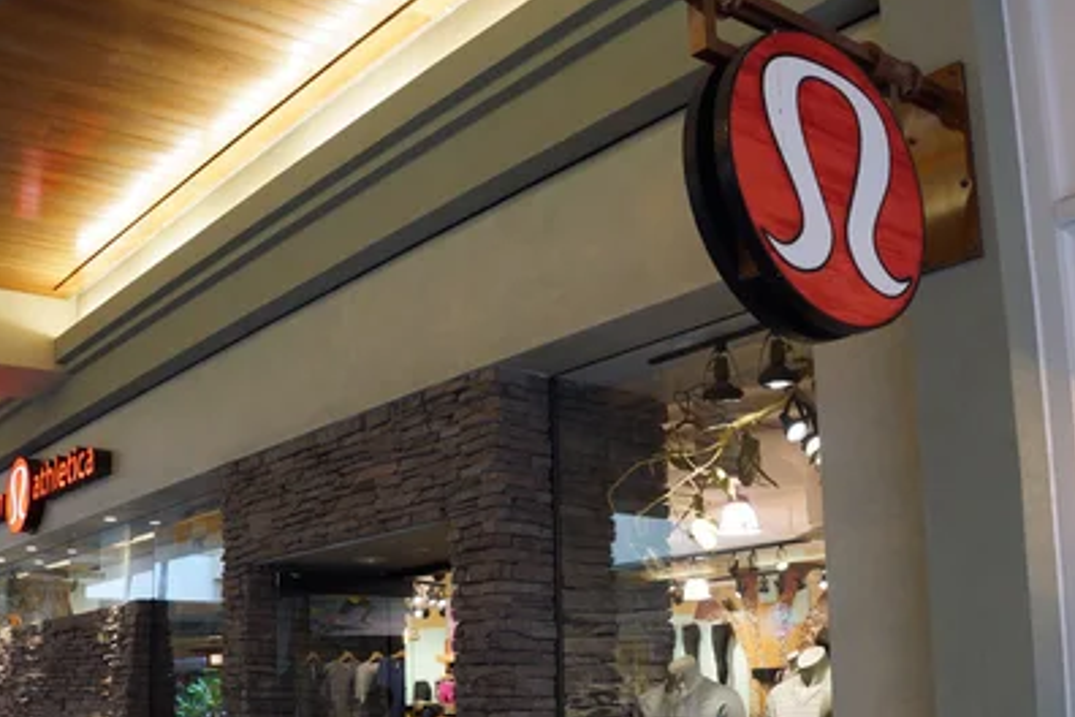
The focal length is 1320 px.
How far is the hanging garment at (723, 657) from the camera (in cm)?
514.1
